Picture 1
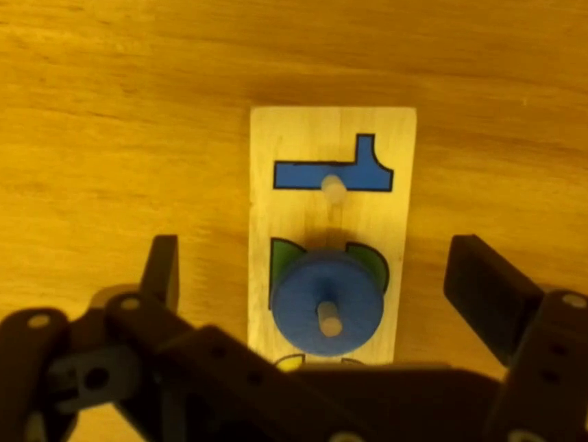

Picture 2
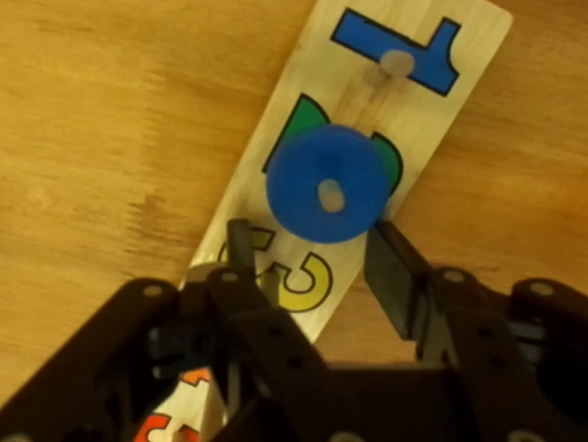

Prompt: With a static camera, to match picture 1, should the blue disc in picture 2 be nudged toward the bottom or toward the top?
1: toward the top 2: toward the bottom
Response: 2

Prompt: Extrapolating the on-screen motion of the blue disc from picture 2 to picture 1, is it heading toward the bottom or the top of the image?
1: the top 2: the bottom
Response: 2

